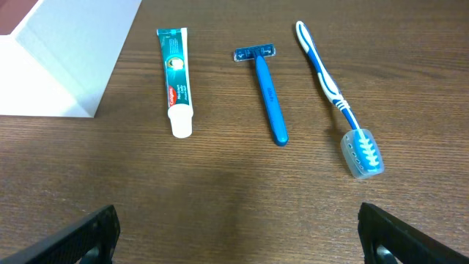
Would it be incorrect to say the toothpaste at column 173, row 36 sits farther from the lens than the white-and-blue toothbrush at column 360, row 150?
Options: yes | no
no
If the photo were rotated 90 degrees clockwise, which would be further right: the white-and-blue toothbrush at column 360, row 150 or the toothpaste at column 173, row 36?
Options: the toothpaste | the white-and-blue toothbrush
the toothpaste
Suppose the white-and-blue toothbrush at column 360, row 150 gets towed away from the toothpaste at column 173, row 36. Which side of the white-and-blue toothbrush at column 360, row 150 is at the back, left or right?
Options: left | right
left
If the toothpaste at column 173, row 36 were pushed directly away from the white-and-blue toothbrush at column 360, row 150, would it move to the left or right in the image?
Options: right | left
left
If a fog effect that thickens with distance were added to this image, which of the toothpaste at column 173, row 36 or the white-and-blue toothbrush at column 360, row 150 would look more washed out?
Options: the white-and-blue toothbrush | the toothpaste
the toothpaste
